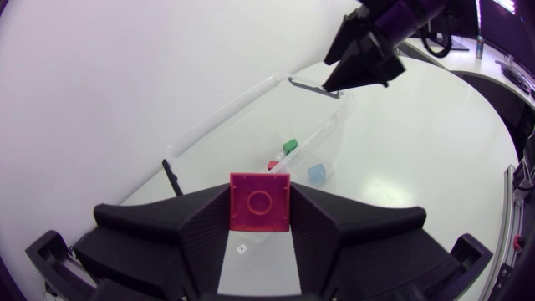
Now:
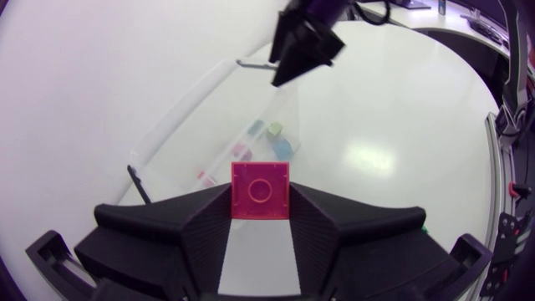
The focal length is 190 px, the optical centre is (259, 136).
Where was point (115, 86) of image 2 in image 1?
[158, 77]
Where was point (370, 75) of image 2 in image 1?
[406, 114]
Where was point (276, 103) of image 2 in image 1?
[326, 129]
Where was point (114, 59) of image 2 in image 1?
[161, 50]
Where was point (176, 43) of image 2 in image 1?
[225, 48]
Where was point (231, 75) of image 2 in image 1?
[278, 92]
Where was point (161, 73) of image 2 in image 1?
[206, 74]
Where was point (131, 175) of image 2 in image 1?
[166, 170]
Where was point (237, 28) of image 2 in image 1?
[285, 44]
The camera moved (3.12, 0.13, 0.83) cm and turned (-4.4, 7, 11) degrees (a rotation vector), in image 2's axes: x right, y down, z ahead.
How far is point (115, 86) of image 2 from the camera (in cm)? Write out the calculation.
In image 1: (158, 77)
Lens distortion: too large to triangulate
Depth by eye ≈ 39.2 cm
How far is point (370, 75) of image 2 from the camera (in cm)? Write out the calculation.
In image 1: (406, 114)
Lens distortion: too large to triangulate
Depth by eye ≈ 45.2 cm
